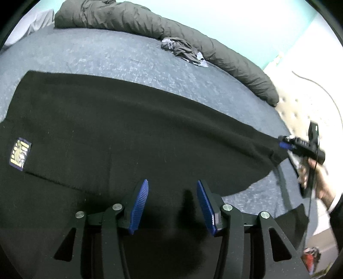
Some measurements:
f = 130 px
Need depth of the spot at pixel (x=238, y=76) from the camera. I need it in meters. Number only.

0.708

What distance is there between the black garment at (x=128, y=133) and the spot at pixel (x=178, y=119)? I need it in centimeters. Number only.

8.3

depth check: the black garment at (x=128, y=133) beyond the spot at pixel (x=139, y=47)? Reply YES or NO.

NO

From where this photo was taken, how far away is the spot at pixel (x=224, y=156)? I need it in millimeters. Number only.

223

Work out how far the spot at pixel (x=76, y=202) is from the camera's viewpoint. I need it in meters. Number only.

0.092

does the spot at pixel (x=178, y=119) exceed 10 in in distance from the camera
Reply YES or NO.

NO

